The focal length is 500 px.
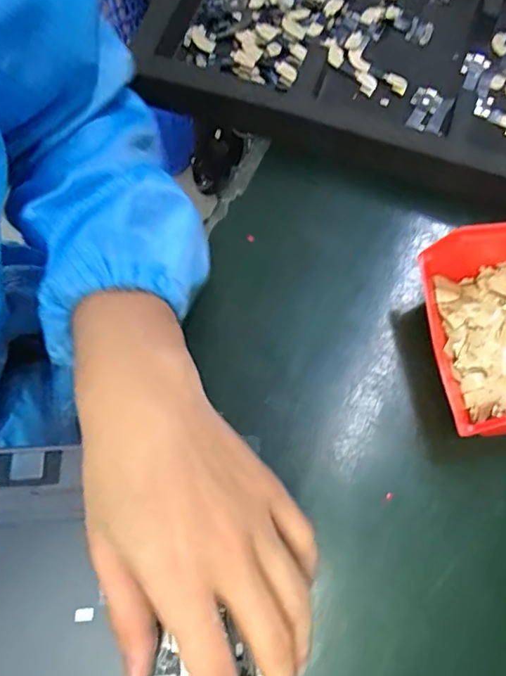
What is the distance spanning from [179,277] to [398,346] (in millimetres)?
149

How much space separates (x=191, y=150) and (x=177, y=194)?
121mm

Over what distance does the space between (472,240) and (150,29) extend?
320mm

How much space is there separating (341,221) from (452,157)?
0.089m

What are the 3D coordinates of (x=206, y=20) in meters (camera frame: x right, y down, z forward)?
(-0.029, -0.247, 0.434)

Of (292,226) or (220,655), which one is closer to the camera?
(220,655)

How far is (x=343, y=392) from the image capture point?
315 mm

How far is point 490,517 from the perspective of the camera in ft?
0.925

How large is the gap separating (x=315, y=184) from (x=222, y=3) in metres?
0.174

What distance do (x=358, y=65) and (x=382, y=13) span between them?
57 millimetres

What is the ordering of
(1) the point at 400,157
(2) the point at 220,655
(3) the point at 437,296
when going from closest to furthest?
(2) the point at 220,655, (3) the point at 437,296, (1) the point at 400,157

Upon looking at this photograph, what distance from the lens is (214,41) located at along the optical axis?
0.421 meters

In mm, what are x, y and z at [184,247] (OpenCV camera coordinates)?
(-35, -49, 302)

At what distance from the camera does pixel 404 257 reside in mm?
357

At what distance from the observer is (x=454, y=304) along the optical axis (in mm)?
305

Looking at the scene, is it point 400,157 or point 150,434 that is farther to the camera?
point 400,157

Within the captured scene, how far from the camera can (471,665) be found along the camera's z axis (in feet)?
0.821

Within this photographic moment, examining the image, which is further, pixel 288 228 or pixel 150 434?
pixel 288 228

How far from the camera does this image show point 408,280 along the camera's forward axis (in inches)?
13.64

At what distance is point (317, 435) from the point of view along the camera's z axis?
0.306 metres

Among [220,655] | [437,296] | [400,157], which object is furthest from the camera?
[400,157]

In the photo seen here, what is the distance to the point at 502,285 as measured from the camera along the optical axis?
30.8 centimetres

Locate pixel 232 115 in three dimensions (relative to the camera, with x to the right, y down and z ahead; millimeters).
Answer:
(-9, -157, 384)
